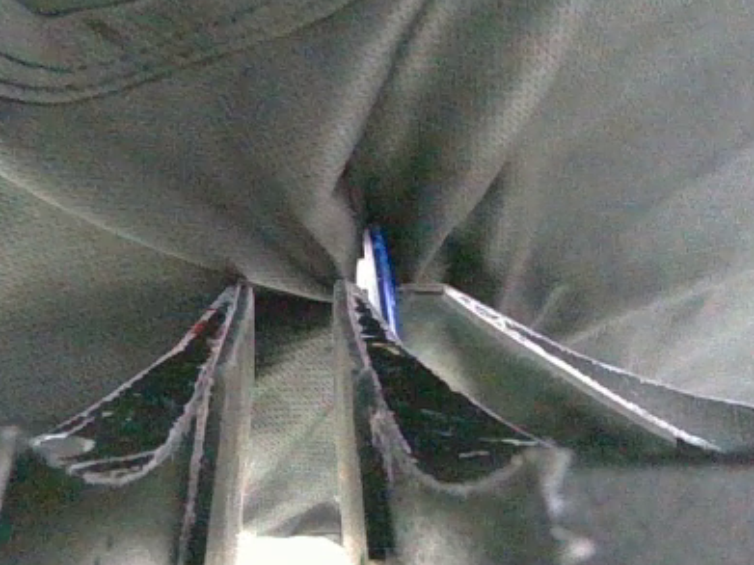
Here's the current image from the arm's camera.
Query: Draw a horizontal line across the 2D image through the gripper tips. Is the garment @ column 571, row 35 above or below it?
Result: above
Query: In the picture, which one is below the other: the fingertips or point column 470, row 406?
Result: point column 470, row 406
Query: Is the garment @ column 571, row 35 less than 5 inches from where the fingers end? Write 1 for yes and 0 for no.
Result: 1
